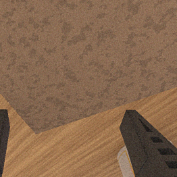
Depth-wise, which is further back, point (x=59, y=175) or point (x=96, y=115)?
1. point (x=59, y=175)
2. point (x=96, y=115)
Answer:
1
Depth-wise, which is further back, the box at pixel (x=106, y=18) or point (x=17, y=122)?
1. point (x=17, y=122)
2. the box at pixel (x=106, y=18)
Answer:
1
Depth-wise, which is further back, point (x=38, y=150) or point (x=117, y=173)?
1. point (x=38, y=150)
2. point (x=117, y=173)
Answer:
2
how far is the box at pixel (x=106, y=18) from point (x=96, y=115) in real life
1. 291 millimeters
2. 164 millimeters
3. 516 millimeters
Answer:
2
